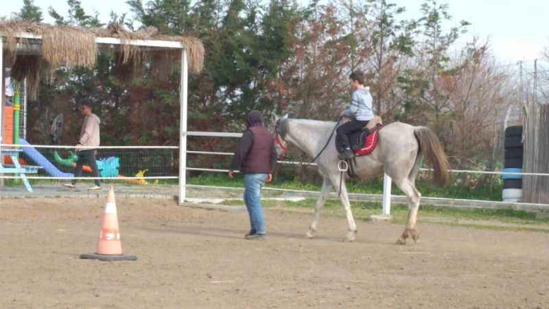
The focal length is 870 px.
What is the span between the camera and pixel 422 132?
11.7 metres

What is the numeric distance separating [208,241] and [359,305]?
4607mm

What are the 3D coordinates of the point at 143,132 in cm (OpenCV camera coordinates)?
(-356, -61, 2358)

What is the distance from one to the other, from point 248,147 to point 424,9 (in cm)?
1065

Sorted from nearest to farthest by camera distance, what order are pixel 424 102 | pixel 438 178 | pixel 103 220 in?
pixel 103 220 → pixel 438 178 → pixel 424 102

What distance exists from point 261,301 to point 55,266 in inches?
103

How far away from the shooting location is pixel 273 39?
73.0 feet

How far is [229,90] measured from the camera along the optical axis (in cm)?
2338

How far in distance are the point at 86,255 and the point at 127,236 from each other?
2251 mm

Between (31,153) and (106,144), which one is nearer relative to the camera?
(31,153)

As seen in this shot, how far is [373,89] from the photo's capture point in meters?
20.6

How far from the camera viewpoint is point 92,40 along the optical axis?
14.6 meters

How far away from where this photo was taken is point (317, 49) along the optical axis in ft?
69.3

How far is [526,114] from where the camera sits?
53.7ft

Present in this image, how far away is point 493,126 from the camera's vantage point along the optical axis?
19.2m

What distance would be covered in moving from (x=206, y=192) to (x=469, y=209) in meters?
5.58

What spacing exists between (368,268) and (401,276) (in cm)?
55

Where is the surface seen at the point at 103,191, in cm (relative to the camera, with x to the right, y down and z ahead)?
(-320, 69, 1623)

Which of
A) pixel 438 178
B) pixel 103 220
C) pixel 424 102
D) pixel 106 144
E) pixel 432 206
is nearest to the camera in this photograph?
pixel 103 220

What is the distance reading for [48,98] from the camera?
25922 millimetres

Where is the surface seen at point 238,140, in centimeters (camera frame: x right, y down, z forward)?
(-92, -36, 2217)

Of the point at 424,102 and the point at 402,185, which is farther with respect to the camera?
the point at 424,102

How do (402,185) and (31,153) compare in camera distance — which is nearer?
(402,185)
